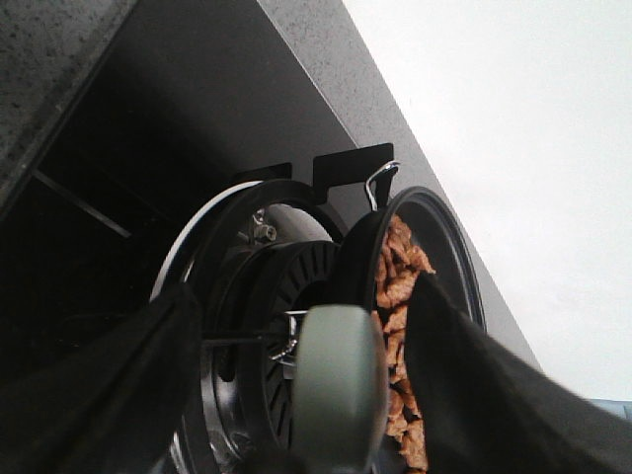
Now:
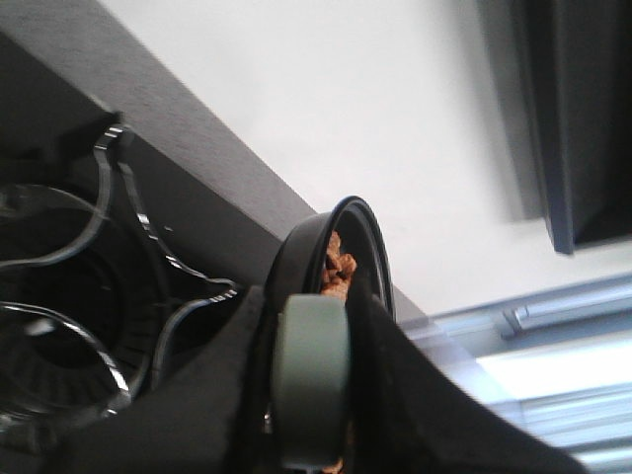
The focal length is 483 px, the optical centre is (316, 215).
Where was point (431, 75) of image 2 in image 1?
out of view
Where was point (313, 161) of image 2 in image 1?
[505, 211]
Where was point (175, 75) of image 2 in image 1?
[398, 101]
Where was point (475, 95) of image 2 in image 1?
out of view
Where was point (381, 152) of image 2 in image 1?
[589, 218]
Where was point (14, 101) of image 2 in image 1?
[286, 113]
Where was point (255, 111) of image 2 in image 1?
[465, 149]
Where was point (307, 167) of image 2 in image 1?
[495, 215]
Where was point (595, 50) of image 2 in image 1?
out of view
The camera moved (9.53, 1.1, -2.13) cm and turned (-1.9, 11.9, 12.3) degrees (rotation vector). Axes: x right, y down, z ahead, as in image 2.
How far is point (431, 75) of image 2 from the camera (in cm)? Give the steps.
Match in image 1: out of view, so can't triangulate
Depth ≈ 50.0 cm
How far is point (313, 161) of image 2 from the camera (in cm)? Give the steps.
Match in image 1: (505, 211)
Lens distortion: small
Corrected for the turn = (505, 211) rotated by (1.9, -11.9, -12.3) degrees = (391, 168)
Disparity in x = 391 − 313 = 78 px
Pixels from centre = 391 − 316 = 75 px
Depth = (focal length × move right − pixels from centre × move ahead) ÷ disparity = (483 × 9.53 − 75 × (-2.13)) ÷ 78 = (4602.99 − (-159.75)) ÷ 78 = 4762.74 ÷ 78 = 61.1 cm
